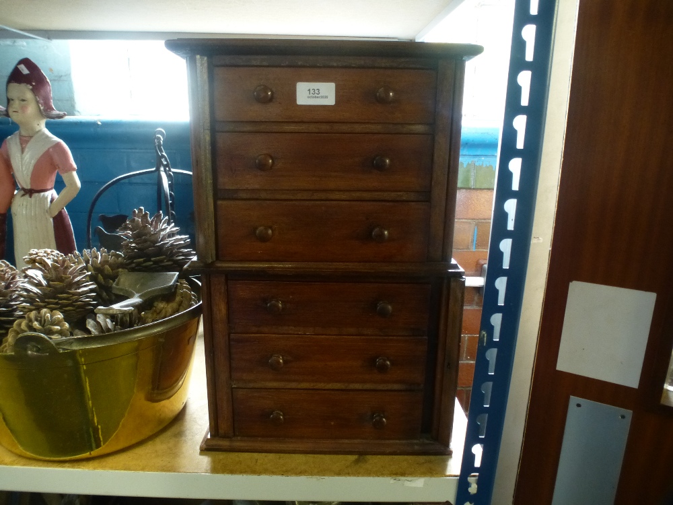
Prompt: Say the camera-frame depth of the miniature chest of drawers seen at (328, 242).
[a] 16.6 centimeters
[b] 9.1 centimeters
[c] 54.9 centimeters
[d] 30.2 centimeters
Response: c

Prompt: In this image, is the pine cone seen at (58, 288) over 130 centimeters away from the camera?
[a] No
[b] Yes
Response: a

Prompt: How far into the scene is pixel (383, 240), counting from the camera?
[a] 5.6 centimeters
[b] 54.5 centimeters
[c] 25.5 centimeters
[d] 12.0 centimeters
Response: b

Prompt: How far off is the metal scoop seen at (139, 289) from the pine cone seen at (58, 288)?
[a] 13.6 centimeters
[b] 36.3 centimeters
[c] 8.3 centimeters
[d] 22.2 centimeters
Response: c

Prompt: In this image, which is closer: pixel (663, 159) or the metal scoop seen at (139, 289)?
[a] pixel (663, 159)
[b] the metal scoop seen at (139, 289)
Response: a

